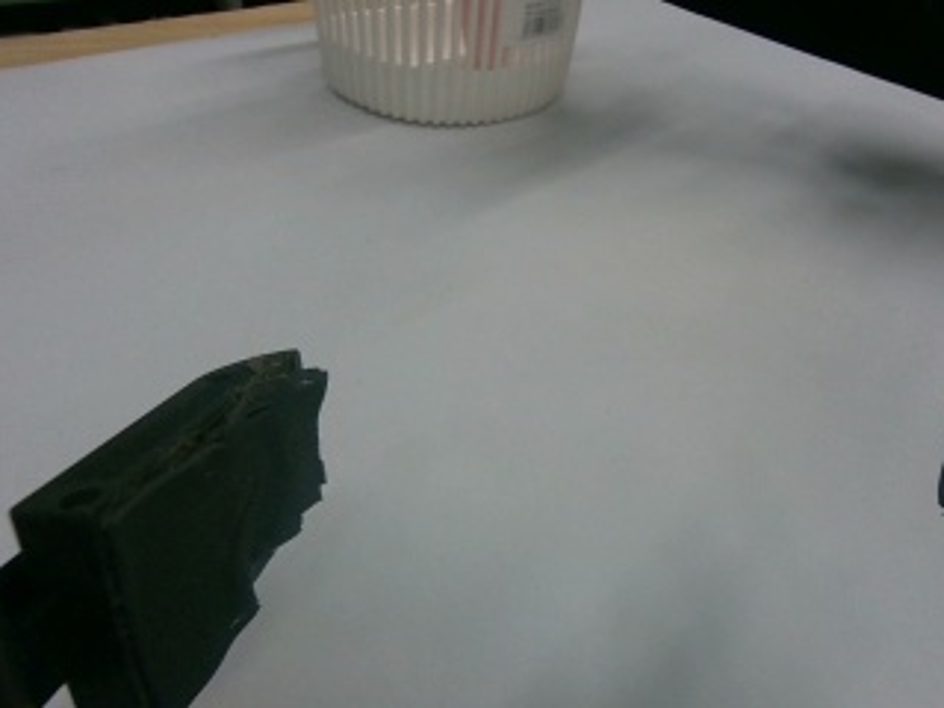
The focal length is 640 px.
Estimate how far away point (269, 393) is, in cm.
7.6
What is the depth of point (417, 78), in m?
0.326
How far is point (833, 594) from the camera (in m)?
0.175
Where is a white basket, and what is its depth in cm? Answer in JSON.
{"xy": [446, 69], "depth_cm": 32.2}
